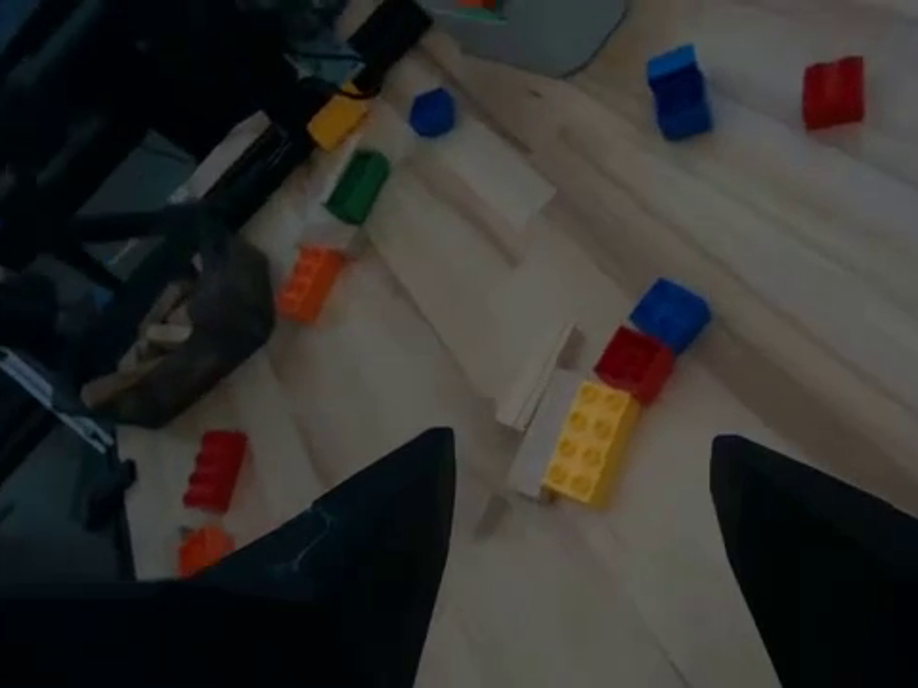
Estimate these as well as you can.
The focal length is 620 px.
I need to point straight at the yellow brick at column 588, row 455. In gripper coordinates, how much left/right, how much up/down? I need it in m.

right: 0.020 metres / down: 0.117 metres

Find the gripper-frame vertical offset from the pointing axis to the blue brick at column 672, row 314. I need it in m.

down: 0.048 metres

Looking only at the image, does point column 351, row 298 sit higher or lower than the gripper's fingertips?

higher

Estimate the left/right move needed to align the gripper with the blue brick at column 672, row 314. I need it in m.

right: 0.067 metres

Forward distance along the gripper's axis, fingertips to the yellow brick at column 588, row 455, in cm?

~19.9 centimetres

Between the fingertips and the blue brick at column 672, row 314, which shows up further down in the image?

the fingertips

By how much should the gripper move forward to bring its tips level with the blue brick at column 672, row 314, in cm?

~23.4 centimetres

